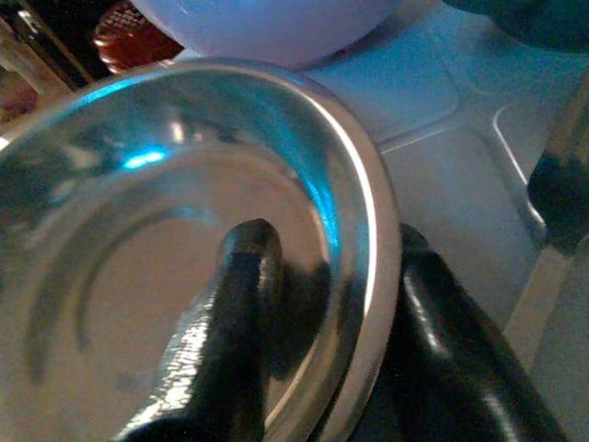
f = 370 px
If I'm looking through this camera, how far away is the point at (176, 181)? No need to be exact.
Close to 15 centimeters.
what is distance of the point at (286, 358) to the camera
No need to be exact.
The point at (286, 358) sits about 10 centimeters away.
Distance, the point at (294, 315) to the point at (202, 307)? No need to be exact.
roughly 4 centimeters
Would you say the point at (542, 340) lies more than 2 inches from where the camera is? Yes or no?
yes
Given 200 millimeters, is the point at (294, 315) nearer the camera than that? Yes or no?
yes
